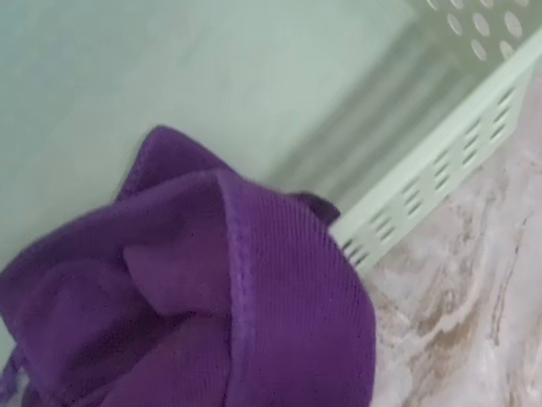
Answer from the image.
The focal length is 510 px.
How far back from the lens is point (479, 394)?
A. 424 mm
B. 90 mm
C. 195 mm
C.
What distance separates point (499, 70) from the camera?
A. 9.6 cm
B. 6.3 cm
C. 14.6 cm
C.
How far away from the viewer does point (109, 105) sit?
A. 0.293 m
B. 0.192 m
A.
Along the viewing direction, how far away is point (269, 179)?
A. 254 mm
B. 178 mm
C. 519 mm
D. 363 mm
A.
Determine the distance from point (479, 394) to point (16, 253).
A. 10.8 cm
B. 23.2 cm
B.
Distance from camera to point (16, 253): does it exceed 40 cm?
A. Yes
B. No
B.
